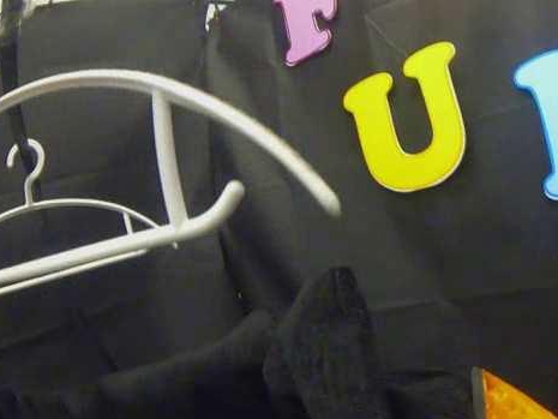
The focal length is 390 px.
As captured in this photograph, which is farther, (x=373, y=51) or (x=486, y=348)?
(x=373, y=51)

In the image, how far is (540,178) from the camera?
20.83 inches

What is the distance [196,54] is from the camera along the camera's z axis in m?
1.263

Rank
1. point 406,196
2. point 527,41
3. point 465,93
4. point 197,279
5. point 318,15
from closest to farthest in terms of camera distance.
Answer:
point 527,41, point 465,93, point 406,196, point 318,15, point 197,279

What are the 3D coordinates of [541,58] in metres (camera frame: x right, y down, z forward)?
(0.427, -0.316, 0.509)

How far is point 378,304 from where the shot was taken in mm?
835

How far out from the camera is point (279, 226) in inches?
41.97

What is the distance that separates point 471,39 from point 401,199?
0.409m

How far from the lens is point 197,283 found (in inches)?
48.26

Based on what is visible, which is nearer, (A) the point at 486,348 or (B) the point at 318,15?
(A) the point at 486,348

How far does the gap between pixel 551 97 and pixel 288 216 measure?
721 millimetres

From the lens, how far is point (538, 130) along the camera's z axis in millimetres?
527

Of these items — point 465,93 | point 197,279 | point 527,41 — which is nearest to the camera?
point 527,41

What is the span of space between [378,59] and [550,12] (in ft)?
1.340

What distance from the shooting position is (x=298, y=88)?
1033 mm

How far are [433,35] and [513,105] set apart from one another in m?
0.267

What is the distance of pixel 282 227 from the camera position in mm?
1059

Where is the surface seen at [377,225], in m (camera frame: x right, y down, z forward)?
(0.218, 0.039, 0.830)

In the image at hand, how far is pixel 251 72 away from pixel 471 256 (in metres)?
0.873

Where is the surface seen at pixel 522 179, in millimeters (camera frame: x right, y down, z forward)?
(411, -62, 558)

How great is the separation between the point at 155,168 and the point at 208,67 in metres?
0.404

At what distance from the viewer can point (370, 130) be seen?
84.1cm

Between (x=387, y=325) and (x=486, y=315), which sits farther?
(x=387, y=325)
